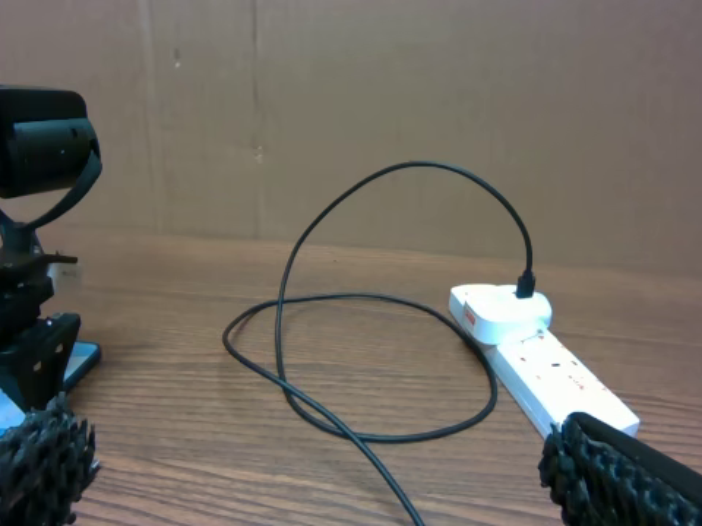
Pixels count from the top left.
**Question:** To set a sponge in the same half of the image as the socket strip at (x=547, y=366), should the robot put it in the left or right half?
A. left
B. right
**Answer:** B

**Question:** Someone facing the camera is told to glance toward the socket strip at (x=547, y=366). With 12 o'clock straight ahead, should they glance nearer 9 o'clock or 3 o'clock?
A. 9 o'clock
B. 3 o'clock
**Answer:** A

